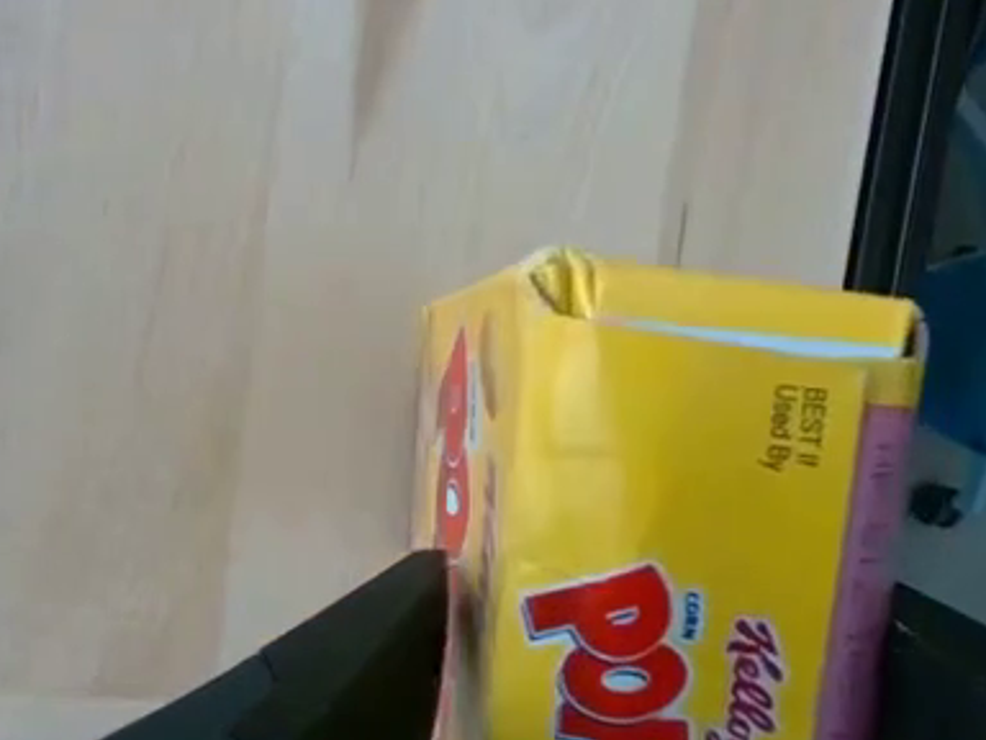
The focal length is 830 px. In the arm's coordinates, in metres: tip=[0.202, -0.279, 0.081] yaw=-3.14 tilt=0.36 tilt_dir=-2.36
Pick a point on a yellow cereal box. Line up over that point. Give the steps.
Yellow cereal box: at (666, 414)
Spot straight below the gripper: (637, 592)
Gap right in the picture ≈ -0.010 m (as if seen from straight overhead; perspective puts the point's pixel right of the landing spot)
Gap up in the picture ≈ 0.026 m
Picture right, in the arm's axes = (cos(yaw), sin(yaw)) = (cos(-3.14), sin(-3.14)) = (-1.000, -0.002)
Picture up, in the arm's axes = (-sin(yaw), cos(yaw)) = (0.002, -1.000)
Move = gap right · picture right + gap up · picture up = -0.010 · (-1.000, -0.002) + 0.026 · (0.002, -1.000) = (0.010, -0.026) m
Target = tip + move = (0.202, -0.279) + (0.010, -0.026) = (0.212, -0.305) m
Distance to move = √(0.010² + (-0.026)²) = 0.028 m
Lined up already (within 0.02 m)? 0.028 ≥ 0.02, so no
